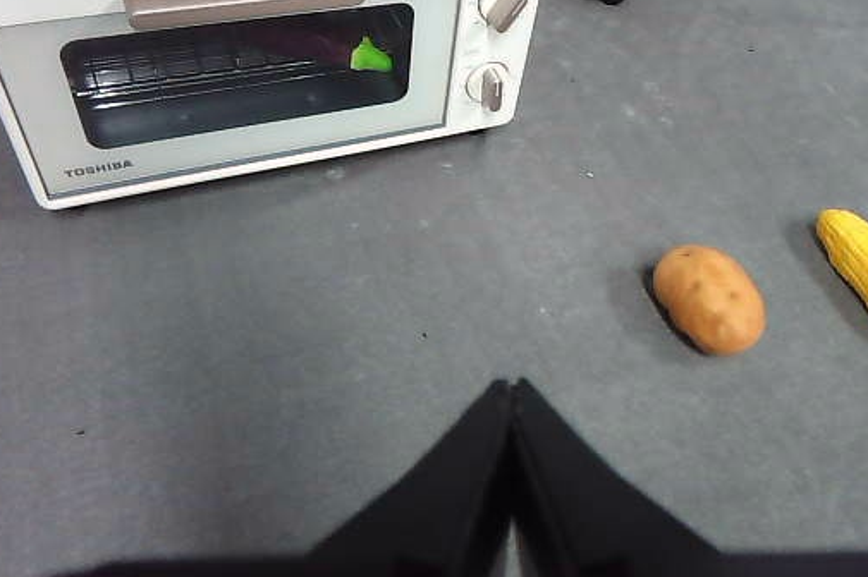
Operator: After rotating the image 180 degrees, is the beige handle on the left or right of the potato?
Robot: Right.
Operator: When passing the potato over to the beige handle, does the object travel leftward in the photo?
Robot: Yes.
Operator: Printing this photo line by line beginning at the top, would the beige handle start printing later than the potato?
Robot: No.
